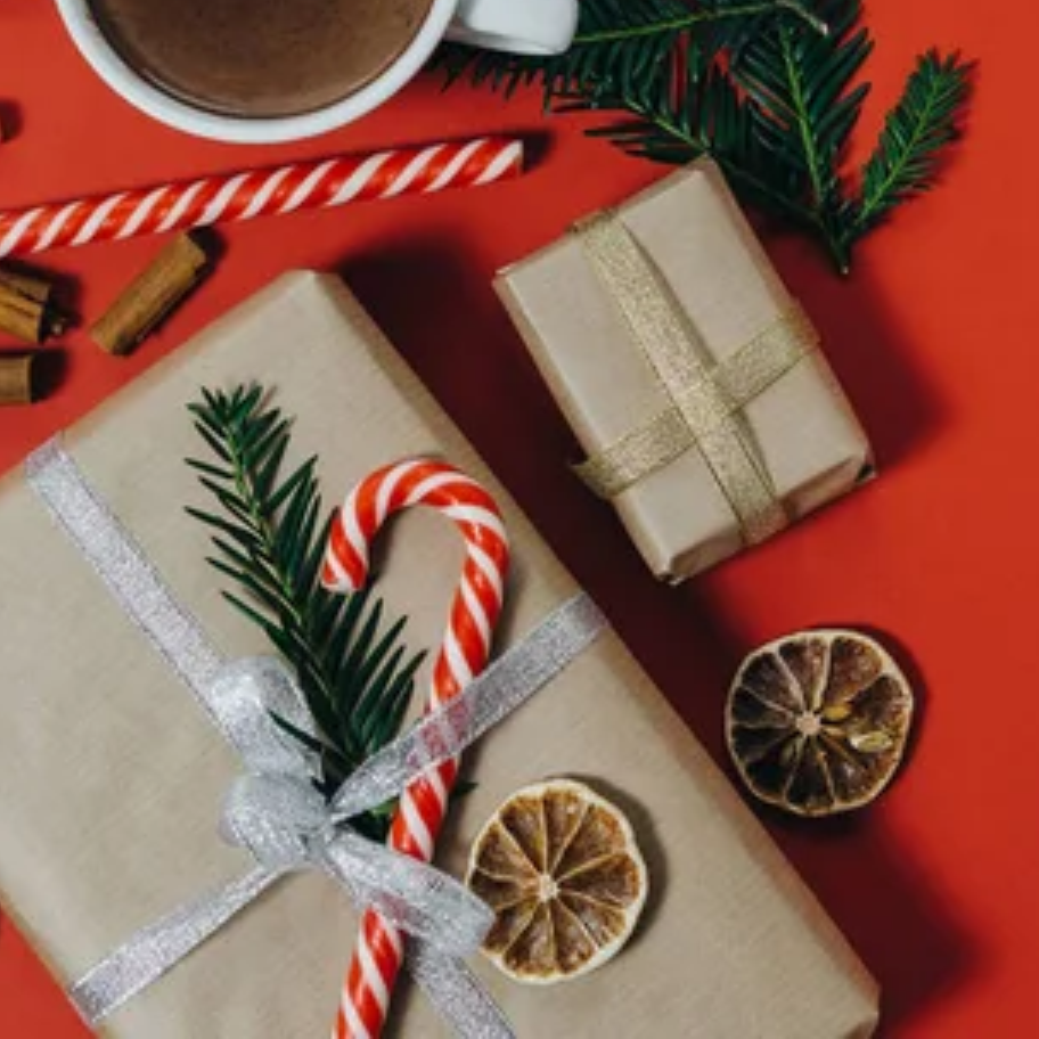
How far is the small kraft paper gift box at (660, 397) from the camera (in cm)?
55.8
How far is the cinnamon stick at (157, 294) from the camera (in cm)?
58.4
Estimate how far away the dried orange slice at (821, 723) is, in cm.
58.6
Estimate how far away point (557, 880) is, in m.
0.53
